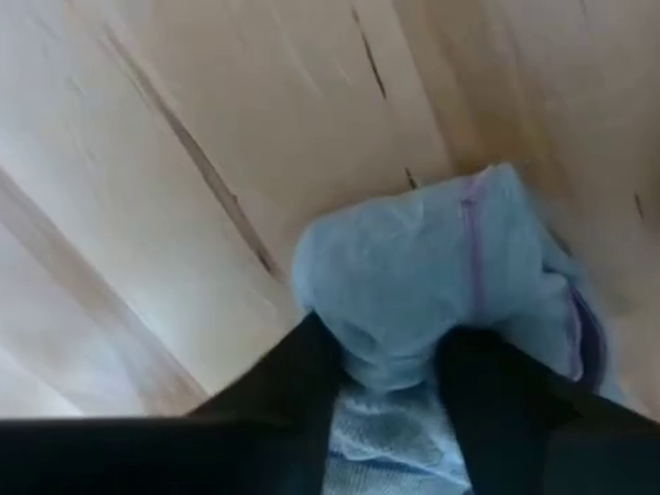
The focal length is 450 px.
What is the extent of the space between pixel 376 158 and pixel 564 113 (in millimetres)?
32

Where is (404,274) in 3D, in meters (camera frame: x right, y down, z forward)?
(0.015, 0.005, 0.090)

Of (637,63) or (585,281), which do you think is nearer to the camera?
(637,63)

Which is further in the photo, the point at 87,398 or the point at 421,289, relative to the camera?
the point at 87,398

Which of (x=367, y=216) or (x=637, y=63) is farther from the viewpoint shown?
(x=367, y=216)

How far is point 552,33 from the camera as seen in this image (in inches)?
2.59

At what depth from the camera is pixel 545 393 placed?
0.211 ft

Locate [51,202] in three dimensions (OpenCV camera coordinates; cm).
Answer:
(-5.4, -0.9, 8.8)

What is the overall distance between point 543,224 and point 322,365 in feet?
0.170

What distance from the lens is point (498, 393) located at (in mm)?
72

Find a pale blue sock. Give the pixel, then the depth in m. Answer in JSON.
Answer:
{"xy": [436, 281], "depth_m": 0.090}

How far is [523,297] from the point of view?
9.0 centimetres

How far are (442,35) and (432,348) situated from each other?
0.205ft

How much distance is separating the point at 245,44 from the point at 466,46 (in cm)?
3.5

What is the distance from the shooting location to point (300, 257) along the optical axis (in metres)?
0.092

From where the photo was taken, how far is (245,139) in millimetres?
79

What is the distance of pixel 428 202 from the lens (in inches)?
3.34

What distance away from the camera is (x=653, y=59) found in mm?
67
